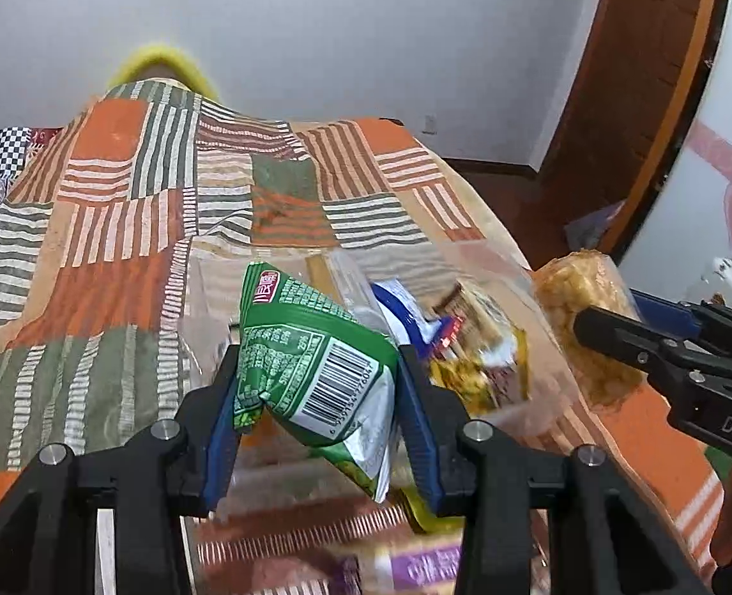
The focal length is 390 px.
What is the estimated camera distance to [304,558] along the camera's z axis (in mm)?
185

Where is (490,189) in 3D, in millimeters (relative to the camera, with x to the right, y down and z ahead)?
(679, -561, 1976)

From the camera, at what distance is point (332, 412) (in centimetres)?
10.0

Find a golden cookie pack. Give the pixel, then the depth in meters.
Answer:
(581,288), 0.161 meters

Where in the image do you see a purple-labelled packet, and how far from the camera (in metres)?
(413, 569), 0.170 metres

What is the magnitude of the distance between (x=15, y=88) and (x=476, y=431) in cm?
170.0

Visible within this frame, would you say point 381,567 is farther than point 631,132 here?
No

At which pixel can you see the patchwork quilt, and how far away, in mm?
(119, 291), 319 mm

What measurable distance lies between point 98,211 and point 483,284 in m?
0.499

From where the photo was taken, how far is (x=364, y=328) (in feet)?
0.374

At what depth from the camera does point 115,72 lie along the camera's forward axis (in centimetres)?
102.9

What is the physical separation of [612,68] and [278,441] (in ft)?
7.448

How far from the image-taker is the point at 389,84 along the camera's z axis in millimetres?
1530

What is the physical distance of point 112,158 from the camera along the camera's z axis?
48.6 cm

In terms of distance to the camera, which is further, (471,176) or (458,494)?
(471,176)

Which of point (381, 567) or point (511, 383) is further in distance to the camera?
point (511, 383)

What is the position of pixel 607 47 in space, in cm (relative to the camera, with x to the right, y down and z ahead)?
(134.6, -126.4, 148.7)

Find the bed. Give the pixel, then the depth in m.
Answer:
(81,303), 0.302 m

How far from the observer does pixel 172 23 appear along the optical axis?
99.9cm

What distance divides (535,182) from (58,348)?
2440mm

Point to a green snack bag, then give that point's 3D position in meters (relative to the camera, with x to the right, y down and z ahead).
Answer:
(317,367), at (-0.012, 0.018, 0.100)

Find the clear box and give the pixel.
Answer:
(524,410)

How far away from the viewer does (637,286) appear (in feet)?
3.785
